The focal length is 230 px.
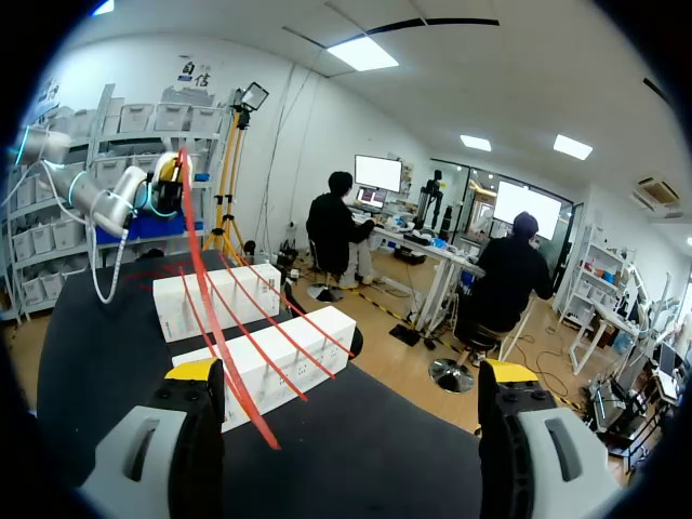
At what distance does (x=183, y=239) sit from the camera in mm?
1904

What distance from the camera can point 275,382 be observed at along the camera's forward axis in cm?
26.2

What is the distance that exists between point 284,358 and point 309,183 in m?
3.04

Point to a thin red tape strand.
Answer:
(211, 314)

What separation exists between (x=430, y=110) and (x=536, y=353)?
3699 mm

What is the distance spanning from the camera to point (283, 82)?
2.04 metres

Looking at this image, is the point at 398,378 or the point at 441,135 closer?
the point at 398,378

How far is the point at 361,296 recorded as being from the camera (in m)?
2.39

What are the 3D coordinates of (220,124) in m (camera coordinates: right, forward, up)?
(-1.117, 1.428, 1.185)

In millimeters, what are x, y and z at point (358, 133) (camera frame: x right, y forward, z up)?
(110, 3289, 2137)

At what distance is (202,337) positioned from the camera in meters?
0.37

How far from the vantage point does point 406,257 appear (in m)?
3.94

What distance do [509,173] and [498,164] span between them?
34.3 centimetres

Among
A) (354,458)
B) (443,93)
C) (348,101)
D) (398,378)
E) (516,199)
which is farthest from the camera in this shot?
(348,101)

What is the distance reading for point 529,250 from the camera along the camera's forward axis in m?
1.09

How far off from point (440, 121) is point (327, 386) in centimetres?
426.6

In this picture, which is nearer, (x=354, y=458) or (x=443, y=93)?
(x=354, y=458)

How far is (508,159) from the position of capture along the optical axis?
3.64 m
